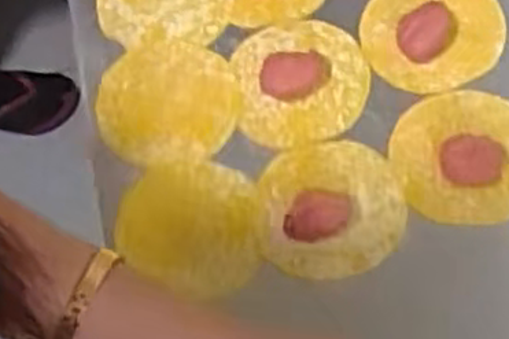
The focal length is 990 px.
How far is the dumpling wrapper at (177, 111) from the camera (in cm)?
59.9
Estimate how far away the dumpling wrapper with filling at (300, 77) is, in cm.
58.9
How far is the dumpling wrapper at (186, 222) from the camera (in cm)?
56.7
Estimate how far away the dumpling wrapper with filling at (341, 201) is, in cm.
55.6
